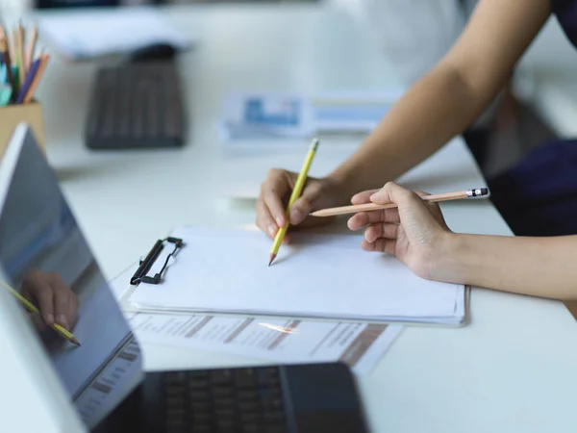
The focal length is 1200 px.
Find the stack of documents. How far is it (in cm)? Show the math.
Pixel: (294, 282)
Endpoints: (150, 270), (464, 293)
Size in pixels = sqrt((464 - 150)^2 + (293 - 270)^2) = 315 px
Physical size ≈ 30.3 cm
Depth = focal length * physical size / size in pixels = 1200 * 30.3 / 315 = 115.4 cm
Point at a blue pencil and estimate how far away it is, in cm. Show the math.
Pixel: (28, 81)
Endpoints: (17, 103), (38, 58)
Size in pixels = sqrt((38 - 17)^2 + (103 - 58)^2) = 50 px
Physical size ≈ 5.7 cm
Depth = focal length * physical size / size in pixels = 1200 * 5.7 / 50 = 136.8 cm
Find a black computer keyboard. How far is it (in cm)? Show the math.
Pixel: (136, 107)
Endpoints: (86, 125), (181, 90)
Size in pixels = sqrt((181 - 86)^2 + (125 - 90)^2) = 101 px
Physical size ≈ 13.7 cm
Depth = focal length * physical size / size in pixels = 1200 * 13.7 / 101 = 162.8 cm
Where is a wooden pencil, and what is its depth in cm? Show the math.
Pixel: (392, 205)
Endpoints: (312, 215), (487, 191)
Size in pixels = sqrt((487 - 312)^2 + (215 - 191)^2) = 177 px
Physical size ≈ 17.1 cm
Depth = focal length * physical size / size in pixels = 1200 * 17.1 / 177 = 115.9 cm
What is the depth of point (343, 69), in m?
1.872
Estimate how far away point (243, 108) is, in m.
1.654
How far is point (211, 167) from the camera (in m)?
1.461
